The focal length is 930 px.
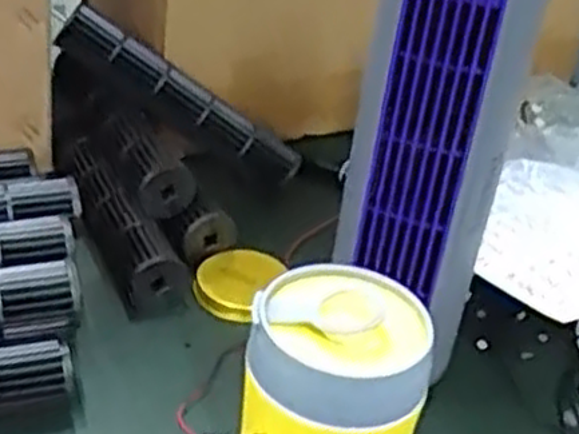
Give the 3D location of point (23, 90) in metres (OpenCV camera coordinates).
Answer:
(-0.223, -0.106, 0.759)

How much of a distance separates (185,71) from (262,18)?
3.28 inches

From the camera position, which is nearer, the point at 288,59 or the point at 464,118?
the point at 464,118

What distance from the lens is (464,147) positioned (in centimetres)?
53.2

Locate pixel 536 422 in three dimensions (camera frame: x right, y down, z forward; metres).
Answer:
(0.158, 0.133, 0.626)

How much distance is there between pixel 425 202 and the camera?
21.81 inches

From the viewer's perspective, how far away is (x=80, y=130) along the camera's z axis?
0.809 metres

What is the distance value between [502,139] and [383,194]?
0.241ft

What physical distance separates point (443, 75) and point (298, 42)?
1.150ft

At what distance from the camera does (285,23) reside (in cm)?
82.4

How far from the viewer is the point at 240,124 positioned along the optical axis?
31.39 inches

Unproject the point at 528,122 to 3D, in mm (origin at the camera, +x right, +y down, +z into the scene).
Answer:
(219, -88, 884)

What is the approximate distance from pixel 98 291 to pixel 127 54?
0.214 meters

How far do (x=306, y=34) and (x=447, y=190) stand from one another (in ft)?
1.100

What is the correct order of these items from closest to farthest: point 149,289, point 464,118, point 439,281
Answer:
1. point 464,118
2. point 439,281
3. point 149,289

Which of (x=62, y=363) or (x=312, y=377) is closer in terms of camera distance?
(x=312, y=377)

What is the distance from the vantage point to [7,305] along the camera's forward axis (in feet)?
1.813

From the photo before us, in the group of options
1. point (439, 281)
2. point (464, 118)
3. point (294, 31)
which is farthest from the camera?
point (294, 31)

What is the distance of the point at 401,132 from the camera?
53.4 cm

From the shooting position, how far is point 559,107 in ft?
2.971

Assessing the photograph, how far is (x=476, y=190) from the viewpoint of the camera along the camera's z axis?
0.552 metres

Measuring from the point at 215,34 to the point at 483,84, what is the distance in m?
0.356

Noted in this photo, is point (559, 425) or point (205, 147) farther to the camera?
point (205, 147)
